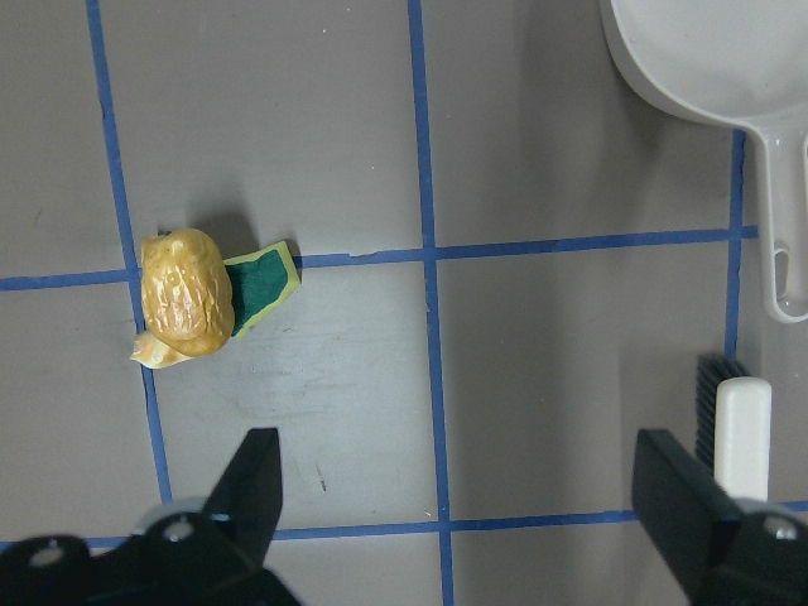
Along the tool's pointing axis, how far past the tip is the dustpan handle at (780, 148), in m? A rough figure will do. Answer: 0.25 m
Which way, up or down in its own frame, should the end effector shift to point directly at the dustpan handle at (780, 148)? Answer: Up
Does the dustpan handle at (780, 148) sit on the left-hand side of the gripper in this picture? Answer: Nope
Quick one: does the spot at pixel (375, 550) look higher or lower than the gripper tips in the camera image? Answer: Lower
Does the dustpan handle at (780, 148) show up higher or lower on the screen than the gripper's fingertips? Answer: Higher
